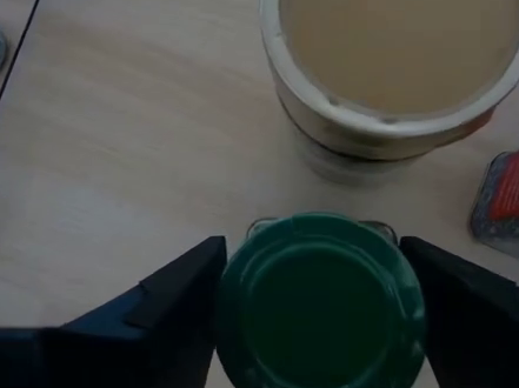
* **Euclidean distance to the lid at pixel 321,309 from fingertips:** 34 mm
